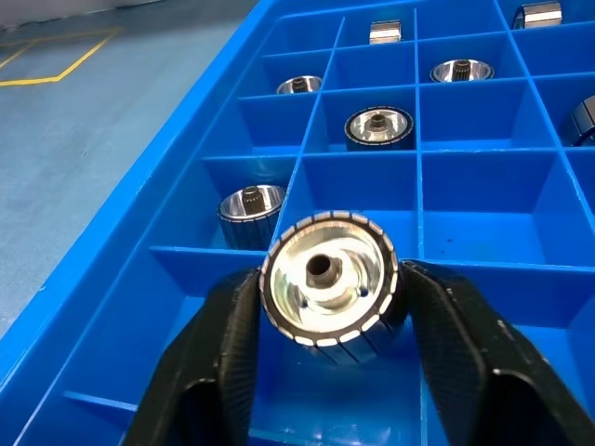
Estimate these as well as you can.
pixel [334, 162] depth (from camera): 16 centimetres
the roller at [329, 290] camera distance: 10 centimetres
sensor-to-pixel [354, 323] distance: 9 centimetres
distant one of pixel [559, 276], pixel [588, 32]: Pixel [588, 32]
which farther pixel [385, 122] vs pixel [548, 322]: Pixel [385, 122]
